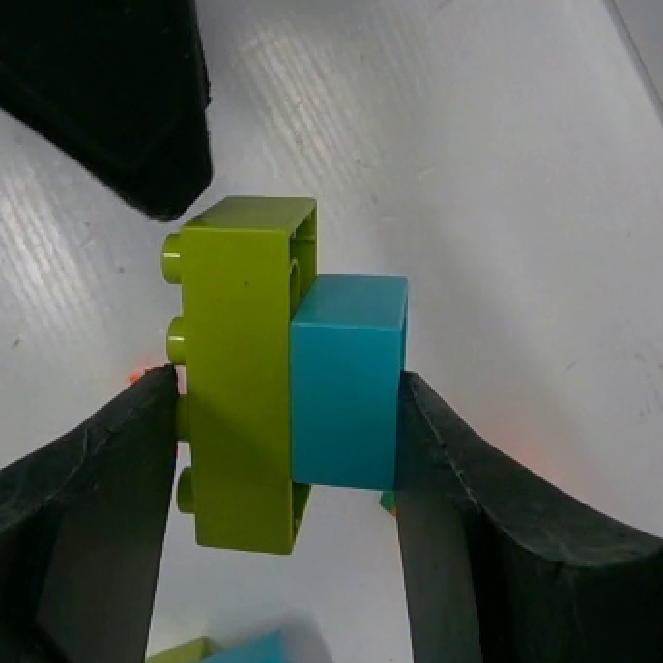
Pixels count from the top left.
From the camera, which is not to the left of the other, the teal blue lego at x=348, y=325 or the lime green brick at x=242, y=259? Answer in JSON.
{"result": "the teal blue lego"}
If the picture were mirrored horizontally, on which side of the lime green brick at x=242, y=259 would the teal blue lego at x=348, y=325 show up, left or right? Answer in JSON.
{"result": "left"}
